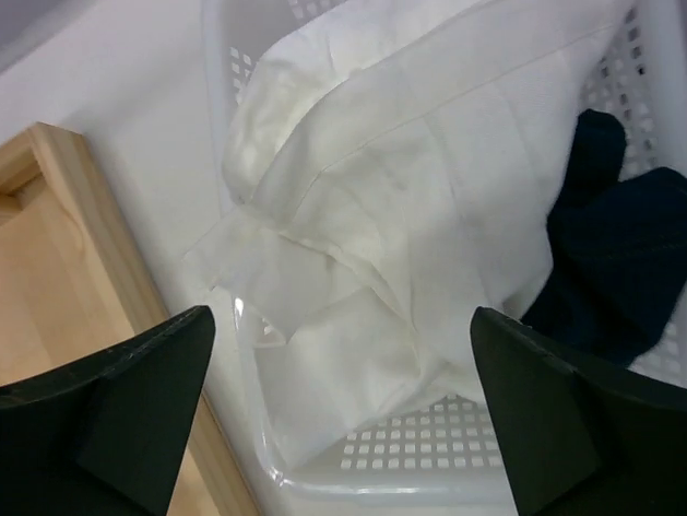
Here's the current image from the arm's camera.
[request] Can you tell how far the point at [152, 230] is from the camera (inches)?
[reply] 15.4 inches
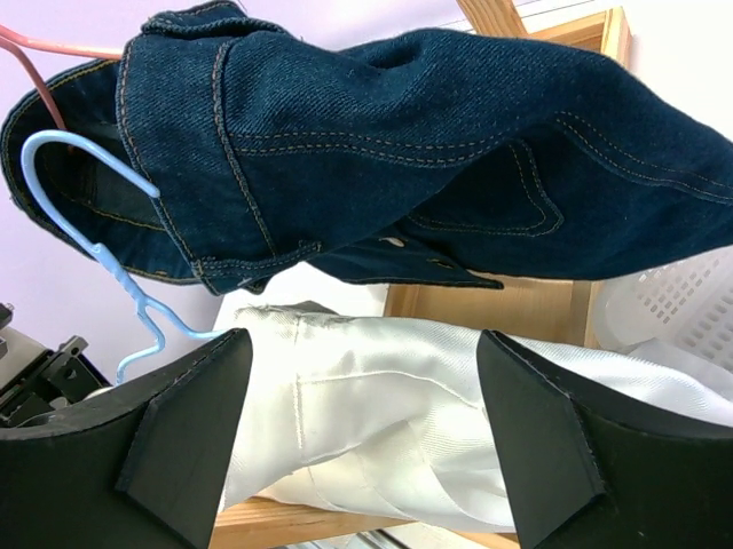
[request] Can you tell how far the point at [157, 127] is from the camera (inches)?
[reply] 5.7 inches
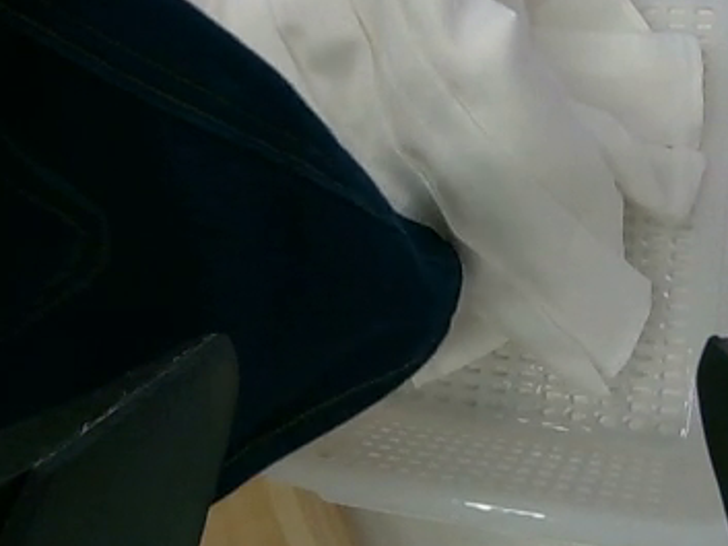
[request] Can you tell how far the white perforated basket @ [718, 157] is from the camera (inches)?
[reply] 16.9 inches
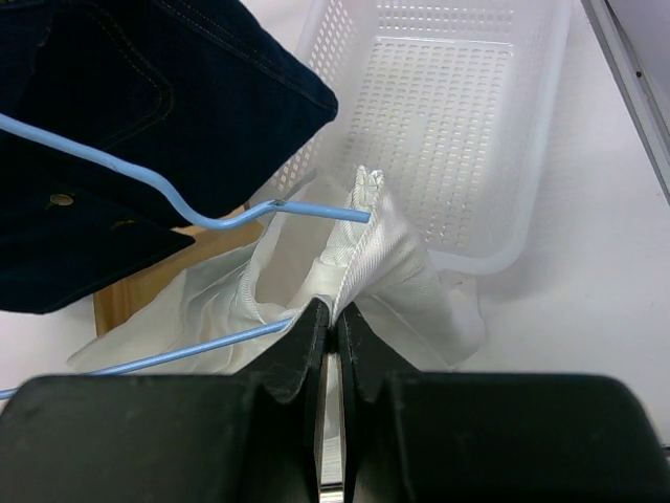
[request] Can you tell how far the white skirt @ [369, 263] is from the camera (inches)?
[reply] 5.7 inches
